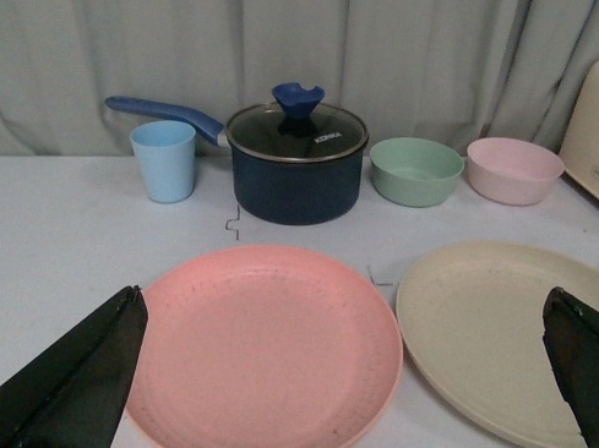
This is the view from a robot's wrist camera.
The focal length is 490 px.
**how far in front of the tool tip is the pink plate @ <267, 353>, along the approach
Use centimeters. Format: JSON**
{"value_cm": 21.5}

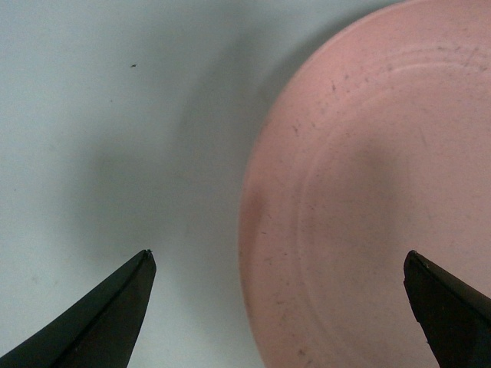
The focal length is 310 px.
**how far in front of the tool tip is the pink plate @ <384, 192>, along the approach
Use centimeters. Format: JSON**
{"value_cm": 5.6}

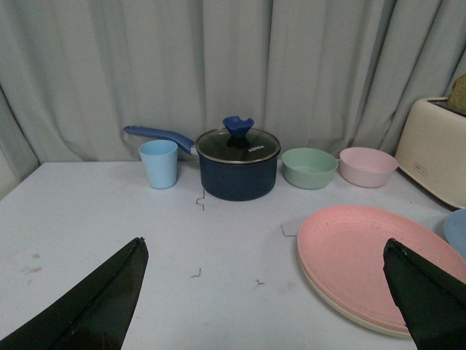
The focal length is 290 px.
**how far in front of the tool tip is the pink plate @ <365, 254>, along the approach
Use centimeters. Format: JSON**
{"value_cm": 24.2}

